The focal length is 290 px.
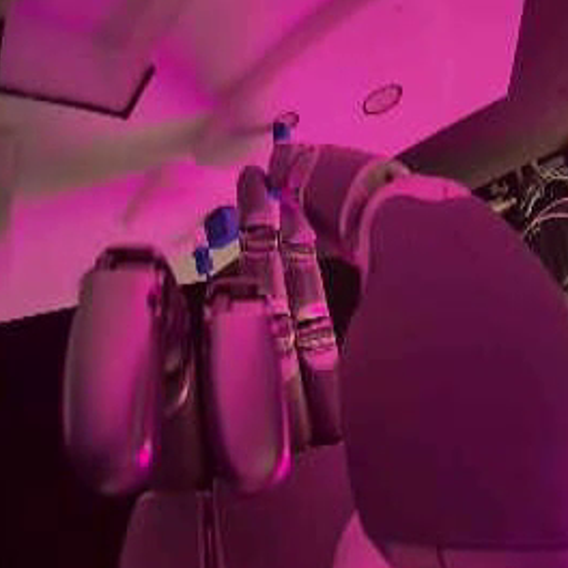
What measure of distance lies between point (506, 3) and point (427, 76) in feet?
0.17

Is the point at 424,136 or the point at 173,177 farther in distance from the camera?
the point at 424,136

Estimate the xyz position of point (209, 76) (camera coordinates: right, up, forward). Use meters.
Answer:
(-0.029, 0.058, 0.094)

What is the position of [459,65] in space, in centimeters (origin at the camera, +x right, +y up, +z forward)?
(8.9, 9.6, 11.8)

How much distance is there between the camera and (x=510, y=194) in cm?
119.0

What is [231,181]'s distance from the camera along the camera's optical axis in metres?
0.17

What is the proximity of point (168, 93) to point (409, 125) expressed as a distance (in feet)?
0.49

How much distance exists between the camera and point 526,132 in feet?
0.83

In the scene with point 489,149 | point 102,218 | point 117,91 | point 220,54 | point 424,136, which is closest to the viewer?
point 117,91

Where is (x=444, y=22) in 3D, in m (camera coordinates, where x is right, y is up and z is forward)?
(0.062, 0.090, 0.089)

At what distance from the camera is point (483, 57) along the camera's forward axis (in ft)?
0.37

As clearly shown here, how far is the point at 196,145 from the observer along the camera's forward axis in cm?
12.6

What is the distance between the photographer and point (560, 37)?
9.8 cm

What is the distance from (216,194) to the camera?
17.4 centimetres

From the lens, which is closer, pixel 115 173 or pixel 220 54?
pixel 220 54

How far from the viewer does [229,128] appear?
0.12 m

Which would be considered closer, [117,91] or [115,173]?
[117,91]

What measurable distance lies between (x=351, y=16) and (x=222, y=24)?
43 millimetres

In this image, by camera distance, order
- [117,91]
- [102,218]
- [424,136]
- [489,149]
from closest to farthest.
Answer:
[117,91]
[102,218]
[424,136]
[489,149]

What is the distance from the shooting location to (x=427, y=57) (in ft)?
0.35

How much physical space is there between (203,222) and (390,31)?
0.500 feet

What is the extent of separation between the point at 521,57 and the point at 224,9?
178 millimetres

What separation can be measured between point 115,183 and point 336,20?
112mm
